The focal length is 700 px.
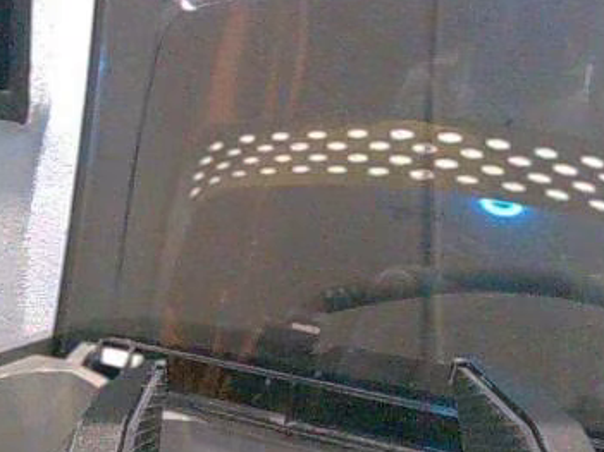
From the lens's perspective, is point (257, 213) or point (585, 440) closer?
point (585, 440)

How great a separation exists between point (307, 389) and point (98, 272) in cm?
15.8

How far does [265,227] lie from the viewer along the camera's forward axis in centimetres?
41.8

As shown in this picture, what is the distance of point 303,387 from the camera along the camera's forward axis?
39.9 centimetres

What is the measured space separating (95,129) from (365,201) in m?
0.182

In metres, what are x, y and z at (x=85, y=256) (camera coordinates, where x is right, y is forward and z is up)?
(-0.143, 0.444, -0.020)

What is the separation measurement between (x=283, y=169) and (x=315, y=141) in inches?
0.99

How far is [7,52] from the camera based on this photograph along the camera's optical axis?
591 millimetres

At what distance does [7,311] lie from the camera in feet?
2.083

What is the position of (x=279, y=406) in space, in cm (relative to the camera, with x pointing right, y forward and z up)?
(-1.4, 40.1, -10.7)

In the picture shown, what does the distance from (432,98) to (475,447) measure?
30.3 centimetres

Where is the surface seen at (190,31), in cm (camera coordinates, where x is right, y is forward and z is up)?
(-7.0, 43.1, 11.9)

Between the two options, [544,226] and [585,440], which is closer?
[585,440]

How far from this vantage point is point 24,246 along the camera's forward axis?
0.648m

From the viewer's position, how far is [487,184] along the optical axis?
378 millimetres

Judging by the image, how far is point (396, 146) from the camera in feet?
1.291

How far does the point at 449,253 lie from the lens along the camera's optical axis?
1.256ft

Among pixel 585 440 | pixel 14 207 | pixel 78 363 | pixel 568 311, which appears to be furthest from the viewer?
pixel 14 207

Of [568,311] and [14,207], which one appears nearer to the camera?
[568,311]

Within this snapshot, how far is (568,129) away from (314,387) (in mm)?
192

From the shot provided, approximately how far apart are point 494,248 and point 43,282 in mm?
475

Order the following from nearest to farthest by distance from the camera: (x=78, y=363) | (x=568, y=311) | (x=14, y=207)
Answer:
(x=568, y=311), (x=78, y=363), (x=14, y=207)

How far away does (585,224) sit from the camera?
0.362 metres
